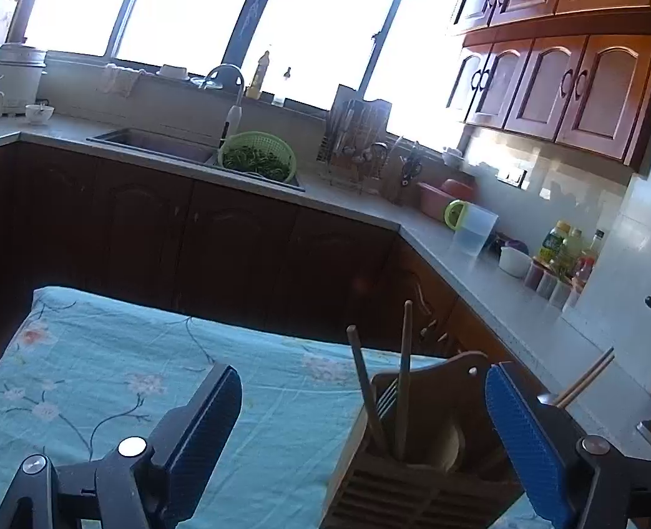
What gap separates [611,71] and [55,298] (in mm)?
1459

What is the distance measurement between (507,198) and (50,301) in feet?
5.703

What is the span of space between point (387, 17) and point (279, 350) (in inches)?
76.83

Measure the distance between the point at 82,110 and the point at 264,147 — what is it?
3.421 feet

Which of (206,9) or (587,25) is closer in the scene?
(587,25)

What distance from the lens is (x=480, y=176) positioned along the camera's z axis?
5.973 ft

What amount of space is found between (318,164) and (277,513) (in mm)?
1751

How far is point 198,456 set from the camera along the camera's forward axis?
0.082m

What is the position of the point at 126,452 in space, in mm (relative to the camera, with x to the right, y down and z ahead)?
(-45, 41, 72)

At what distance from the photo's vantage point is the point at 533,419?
0.081 metres

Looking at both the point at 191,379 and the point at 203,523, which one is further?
the point at 191,379

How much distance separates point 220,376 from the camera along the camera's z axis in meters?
0.106

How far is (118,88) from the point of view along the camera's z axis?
1.599 m

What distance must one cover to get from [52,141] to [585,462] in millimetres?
1522

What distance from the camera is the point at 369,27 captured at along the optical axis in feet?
5.994

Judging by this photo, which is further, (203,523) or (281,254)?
(281,254)

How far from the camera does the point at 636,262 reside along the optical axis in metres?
0.763

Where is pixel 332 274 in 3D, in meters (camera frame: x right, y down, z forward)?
(0.025, 0.038, 1.455)

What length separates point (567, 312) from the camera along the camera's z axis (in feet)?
3.146

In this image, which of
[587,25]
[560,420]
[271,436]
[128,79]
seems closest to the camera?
[560,420]

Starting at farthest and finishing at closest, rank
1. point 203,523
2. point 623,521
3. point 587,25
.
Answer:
point 587,25 > point 203,523 > point 623,521

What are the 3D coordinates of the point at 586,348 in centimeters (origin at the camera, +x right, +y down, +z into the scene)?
(60.2, 19.8, 75.8)

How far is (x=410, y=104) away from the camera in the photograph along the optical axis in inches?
79.76
